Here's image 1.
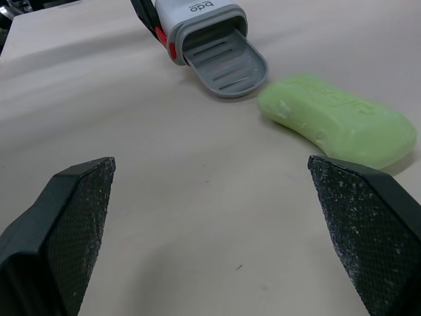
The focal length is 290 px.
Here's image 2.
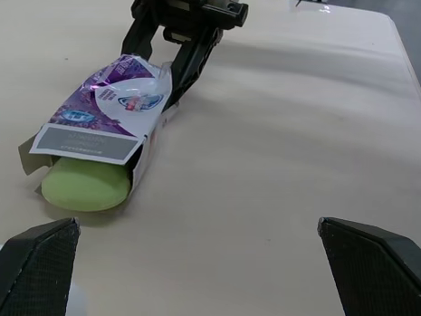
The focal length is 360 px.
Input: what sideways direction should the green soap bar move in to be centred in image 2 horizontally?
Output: Right.
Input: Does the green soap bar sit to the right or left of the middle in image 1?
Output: Right.
